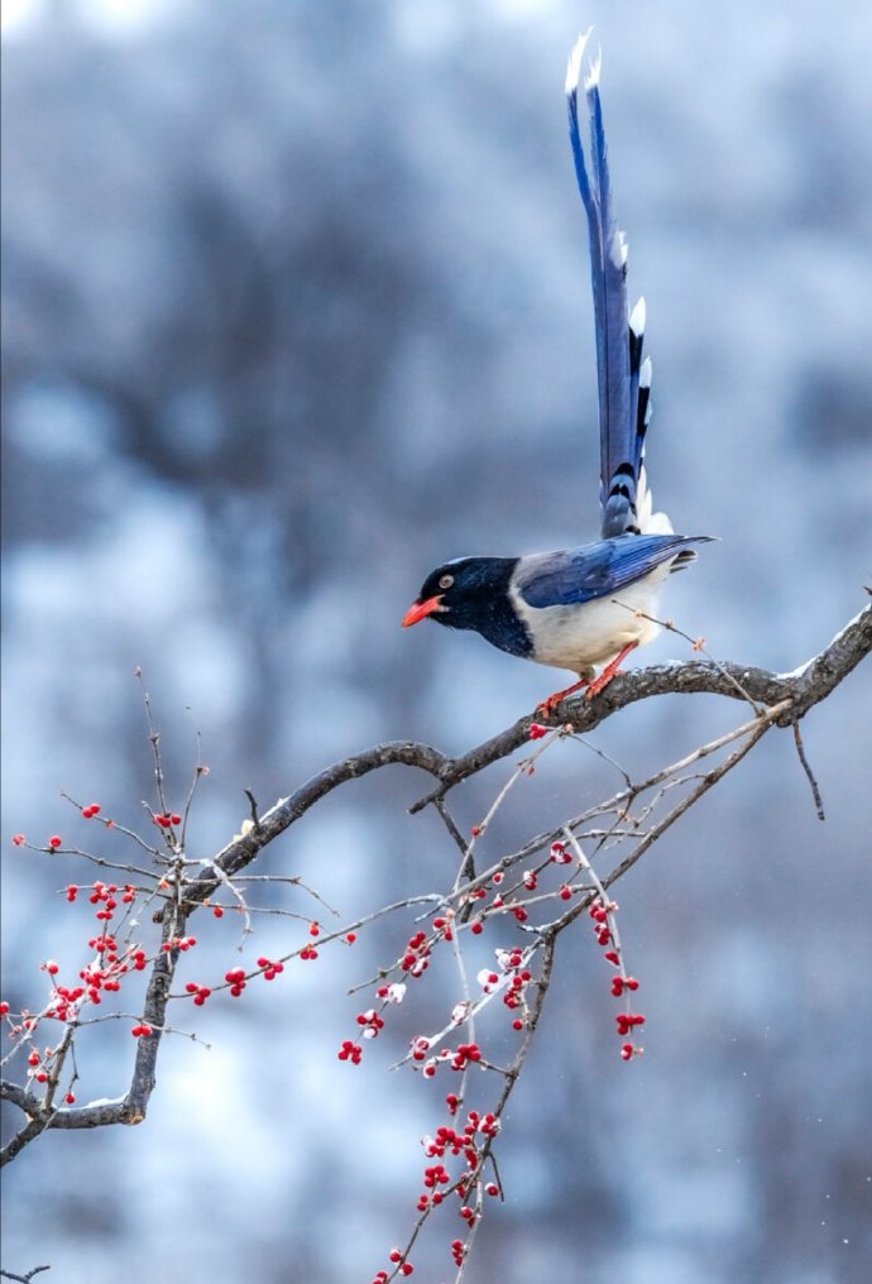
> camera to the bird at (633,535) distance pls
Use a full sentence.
Along the camera's viewing axis, the bird at (633,535) is 1.615 m out.
